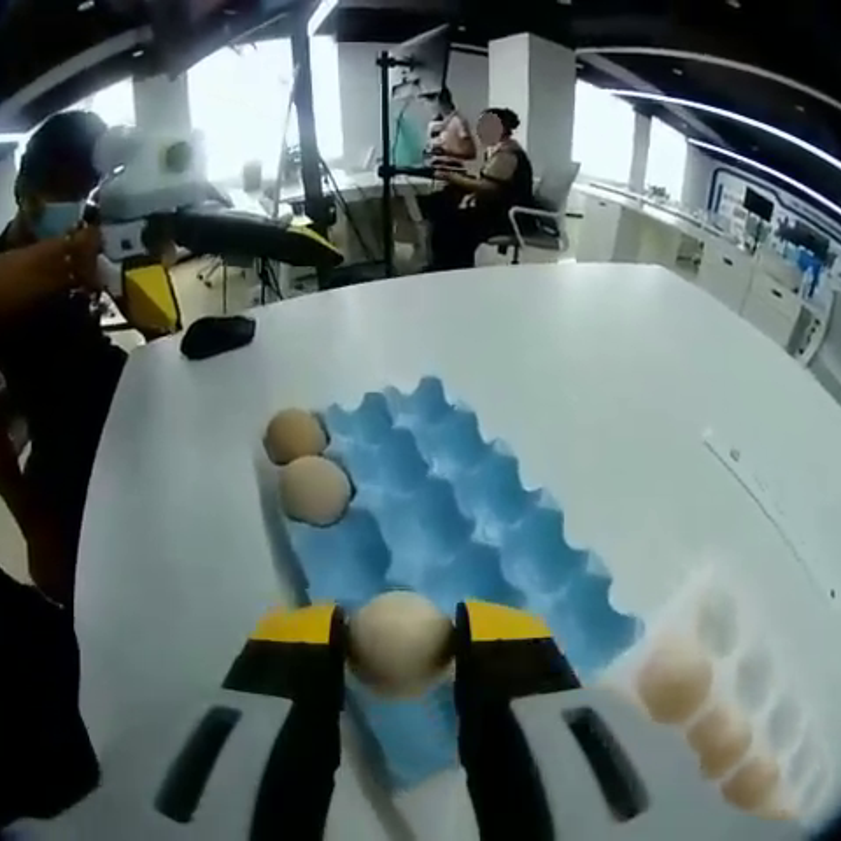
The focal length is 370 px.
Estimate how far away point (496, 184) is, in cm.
156.9
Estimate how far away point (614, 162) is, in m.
3.74
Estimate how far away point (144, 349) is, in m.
0.42
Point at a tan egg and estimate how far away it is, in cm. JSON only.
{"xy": [316, 489], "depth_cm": 19.4}
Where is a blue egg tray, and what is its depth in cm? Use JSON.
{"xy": [444, 524], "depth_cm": 20.3}
